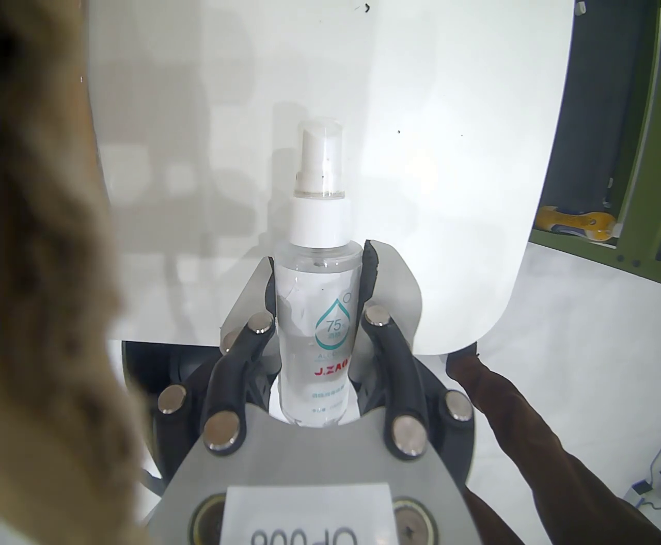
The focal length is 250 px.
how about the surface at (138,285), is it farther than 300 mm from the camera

no

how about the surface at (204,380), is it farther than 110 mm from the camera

no

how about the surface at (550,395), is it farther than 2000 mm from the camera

no

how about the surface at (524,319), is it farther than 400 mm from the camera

yes

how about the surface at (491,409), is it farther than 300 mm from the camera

yes

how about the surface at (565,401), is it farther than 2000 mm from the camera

no

